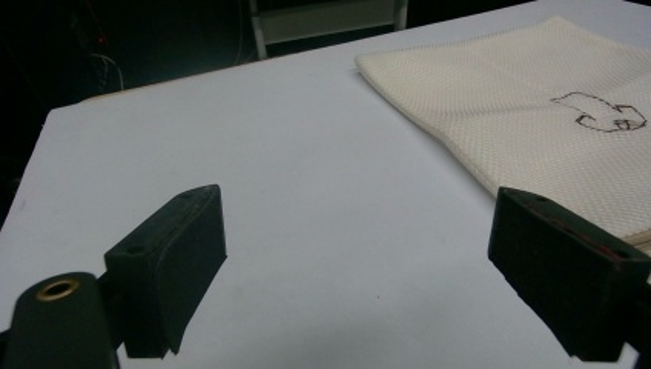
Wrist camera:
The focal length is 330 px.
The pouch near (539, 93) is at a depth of 0.32 m.
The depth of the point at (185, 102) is 0.35 m.
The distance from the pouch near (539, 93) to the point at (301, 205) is 0.26 m.
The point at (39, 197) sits 0.26 m from the camera.
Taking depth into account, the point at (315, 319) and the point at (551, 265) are 0.13 m apart.
